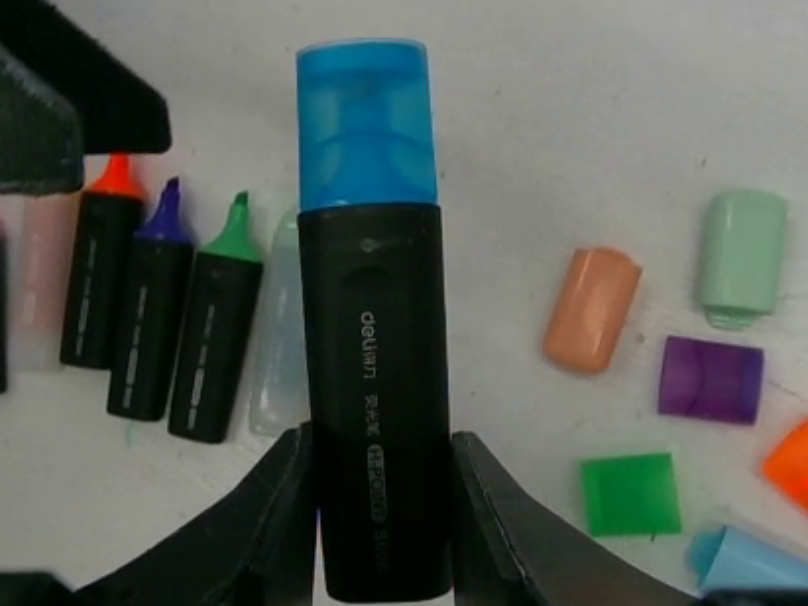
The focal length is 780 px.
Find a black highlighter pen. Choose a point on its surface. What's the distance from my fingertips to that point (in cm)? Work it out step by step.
Where the fingertips would meet: at (383, 410), depth ≈ 14.9 cm
Black highlighter pen: at (372, 276), depth ≈ 13.4 cm
Forward = object depth - fingertip depth = 13.4 - 14.9 = -1.5 cm
Right of the fingertips ≈ -0.2 cm
Down from the fingertips ≈ -2.5 cm
Straight-line distance = sqrt(forward^2 + right^2 + down^2) = sqrt((-1.5)^2 + (-0.2)^2 + (-2.5)^2) = 2.9 cm
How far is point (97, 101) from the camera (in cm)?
16.9
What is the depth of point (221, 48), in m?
0.328
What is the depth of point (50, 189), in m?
0.114
